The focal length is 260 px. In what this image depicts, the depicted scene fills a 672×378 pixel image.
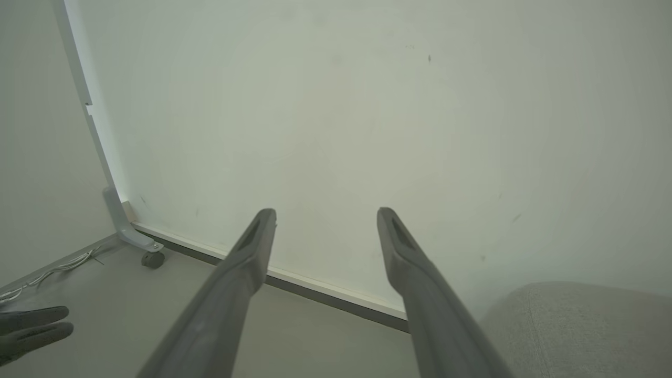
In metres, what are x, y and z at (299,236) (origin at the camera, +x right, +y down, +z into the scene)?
(-0.089, 0.067, 0.640)

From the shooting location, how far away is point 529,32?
32.6 cm

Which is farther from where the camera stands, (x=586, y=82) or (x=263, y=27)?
(x=263, y=27)

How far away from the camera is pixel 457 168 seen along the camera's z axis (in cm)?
43.1

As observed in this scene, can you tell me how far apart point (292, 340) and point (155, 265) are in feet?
1.79

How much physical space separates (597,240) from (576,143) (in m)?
0.16

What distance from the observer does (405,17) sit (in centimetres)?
37.7

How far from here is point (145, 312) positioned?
2.203ft

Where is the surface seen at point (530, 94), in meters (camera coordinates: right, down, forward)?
(0.279, -0.164, 0.352)

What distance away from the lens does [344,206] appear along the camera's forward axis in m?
0.55

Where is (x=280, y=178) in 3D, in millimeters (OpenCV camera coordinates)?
(-128, -72, 593)

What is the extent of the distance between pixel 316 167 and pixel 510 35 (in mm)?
379

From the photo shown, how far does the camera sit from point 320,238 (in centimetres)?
61.5

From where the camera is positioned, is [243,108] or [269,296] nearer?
[243,108]

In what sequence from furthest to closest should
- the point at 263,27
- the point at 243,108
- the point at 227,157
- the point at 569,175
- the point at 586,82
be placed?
the point at 227,157 > the point at 243,108 > the point at 263,27 > the point at 569,175 > the point at 586,82

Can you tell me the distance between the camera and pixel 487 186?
1.387 ft

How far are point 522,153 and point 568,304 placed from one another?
22.3 centimetres

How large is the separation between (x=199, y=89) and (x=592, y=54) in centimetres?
70.9

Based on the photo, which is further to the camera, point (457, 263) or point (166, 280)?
point (166, 280)

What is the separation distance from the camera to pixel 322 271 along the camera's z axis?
657 millimetres

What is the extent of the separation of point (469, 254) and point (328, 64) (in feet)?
1.43

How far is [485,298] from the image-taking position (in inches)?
19.76

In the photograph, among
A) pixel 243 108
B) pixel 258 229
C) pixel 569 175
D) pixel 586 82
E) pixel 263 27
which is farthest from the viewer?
pixel 243 108
